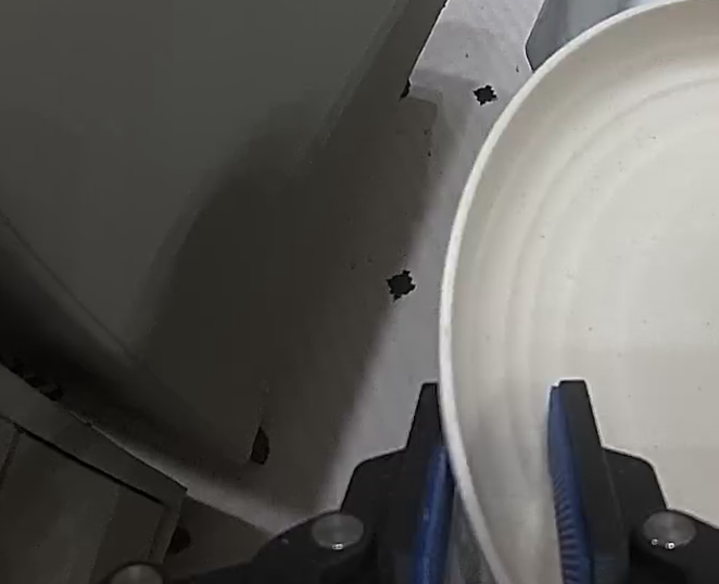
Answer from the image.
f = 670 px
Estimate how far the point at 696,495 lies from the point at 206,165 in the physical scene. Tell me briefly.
The estimated distance from the point at 696,495 to the point at 206,165 is 194 mm.
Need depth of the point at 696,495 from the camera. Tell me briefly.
The range from the camera to the point at 696,495 is 130 mm.
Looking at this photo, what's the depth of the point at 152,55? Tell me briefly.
Relative to the camera, the point at 152,55 sits at a depth of 178 mm.
